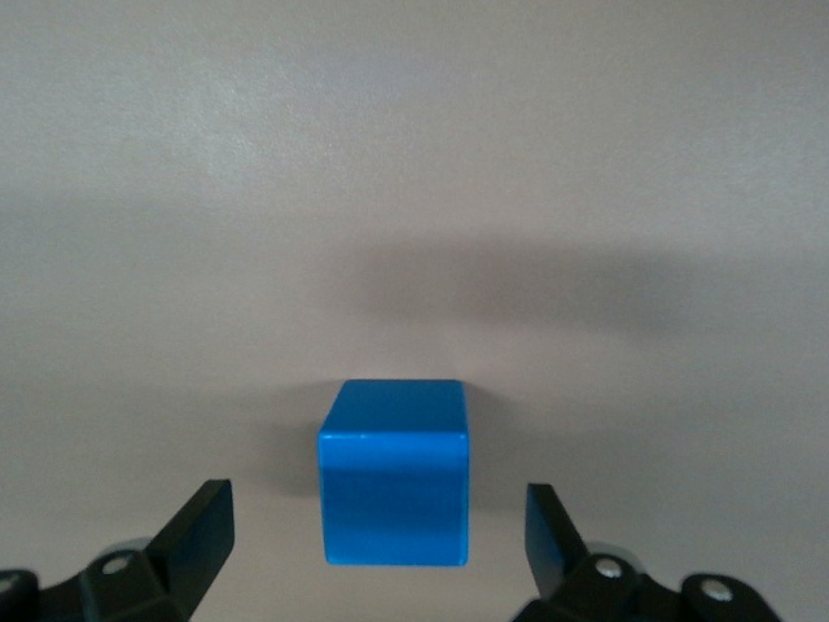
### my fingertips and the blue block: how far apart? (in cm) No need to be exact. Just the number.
2

